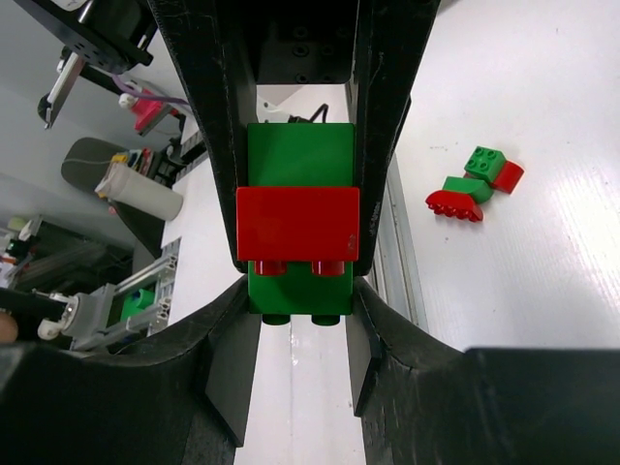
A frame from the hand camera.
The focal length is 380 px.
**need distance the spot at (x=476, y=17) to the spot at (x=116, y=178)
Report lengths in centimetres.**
79.2

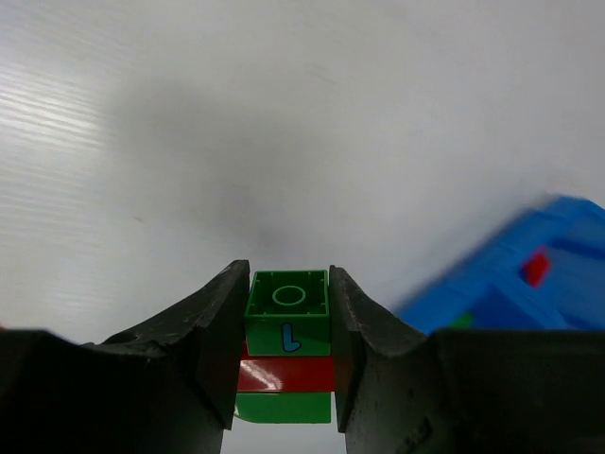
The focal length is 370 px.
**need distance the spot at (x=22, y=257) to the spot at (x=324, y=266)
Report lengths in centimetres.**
23.4

